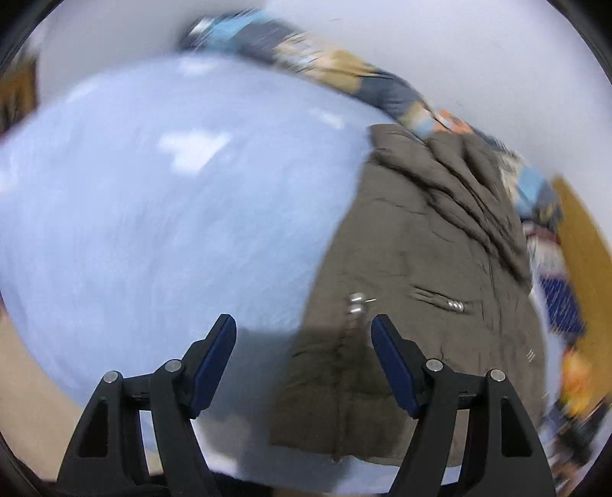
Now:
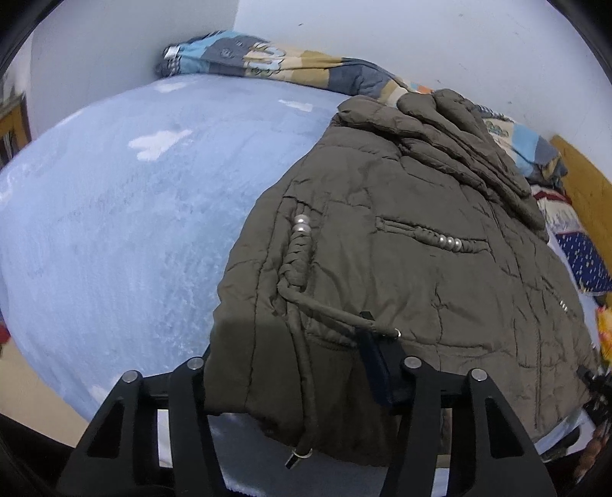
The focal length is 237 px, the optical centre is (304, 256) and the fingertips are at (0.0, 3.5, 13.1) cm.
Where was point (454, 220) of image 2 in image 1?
[460, 282]
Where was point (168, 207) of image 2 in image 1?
[222, 249]
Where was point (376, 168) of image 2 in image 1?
[409, 229]
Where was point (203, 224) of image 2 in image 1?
[266, 277]
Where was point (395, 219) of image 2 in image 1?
[420, 287]
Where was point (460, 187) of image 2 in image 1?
[468, 243]
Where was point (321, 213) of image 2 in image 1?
[368, 284]
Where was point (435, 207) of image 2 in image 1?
[449, 270]
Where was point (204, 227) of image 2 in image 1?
[268, 281]
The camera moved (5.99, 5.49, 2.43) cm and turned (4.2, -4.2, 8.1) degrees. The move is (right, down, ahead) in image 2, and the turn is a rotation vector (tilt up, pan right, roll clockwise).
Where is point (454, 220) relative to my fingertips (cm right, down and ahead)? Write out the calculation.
Same point in image 1: (460, 282)
Lens distortion: too large to triangulate
Depth by eye ≈ 19.0 cm
Right of the camera ≈ 14.2 cm
Down from the camera ≈ -3.5 cm
Offset = (right, down, depth) - fingertips = (14.2, -3.5, 19.0) - (0.0, 3.5, 13.1) = (14.2, -7.0, 5.9) cm
Between the fingers? no
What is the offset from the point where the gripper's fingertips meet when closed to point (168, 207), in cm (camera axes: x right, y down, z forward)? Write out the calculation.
Same point in image 1: (222, 249)
Lens distortion: too large to triangulate
Depth by eye ≈ 17.0 cm
Right of the camera ≈ -11.3 cm
Down from the camera ≈ -4.1 cm
Offset = (right, down, depth) - fingertips = (-11.3, -4.1, 17.0) - (0.0, 3.5, 13.1) = (-11.3, -7.6, 3.9) cm
Between the fingers? no
